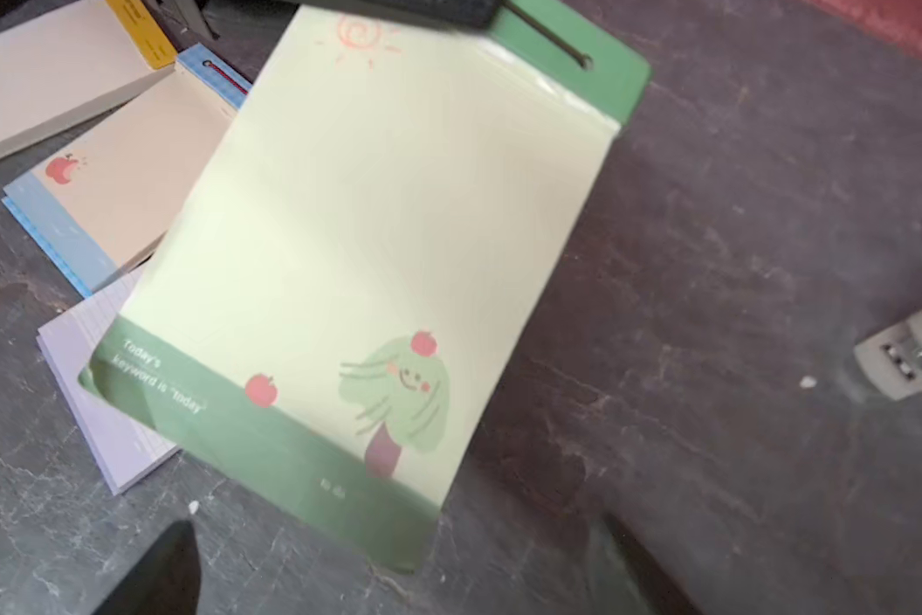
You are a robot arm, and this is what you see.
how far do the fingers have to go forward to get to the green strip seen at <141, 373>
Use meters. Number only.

0.045

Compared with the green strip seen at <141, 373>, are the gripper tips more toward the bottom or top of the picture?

bottom

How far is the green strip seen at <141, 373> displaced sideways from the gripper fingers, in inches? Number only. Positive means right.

-2.2

